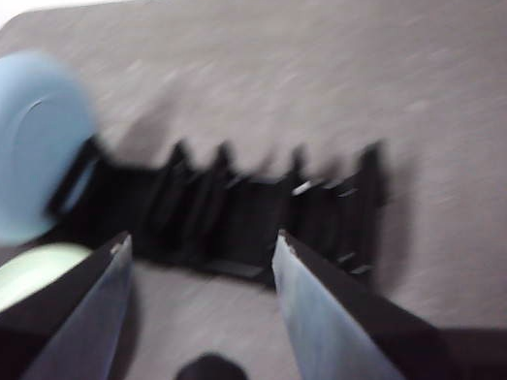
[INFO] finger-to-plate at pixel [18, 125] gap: 11.4 inches.
